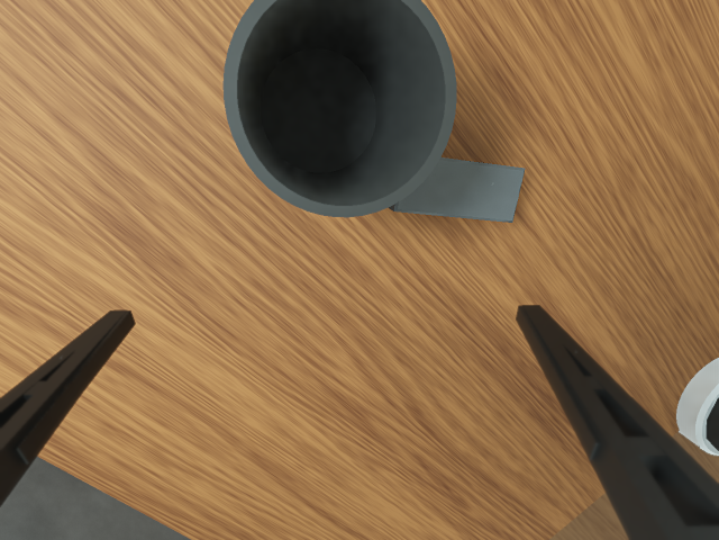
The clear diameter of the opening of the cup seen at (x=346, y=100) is 71 mm.
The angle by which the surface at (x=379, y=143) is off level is 85°.
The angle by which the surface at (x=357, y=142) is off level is 0°.
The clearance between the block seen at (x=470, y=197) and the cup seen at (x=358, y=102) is 9 mm.
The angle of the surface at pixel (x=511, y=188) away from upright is 90°.
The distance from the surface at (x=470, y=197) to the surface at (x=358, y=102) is 80 mm.
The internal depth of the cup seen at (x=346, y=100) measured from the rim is 88 mm.
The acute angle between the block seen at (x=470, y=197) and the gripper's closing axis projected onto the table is 8°.
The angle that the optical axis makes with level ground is 69°.
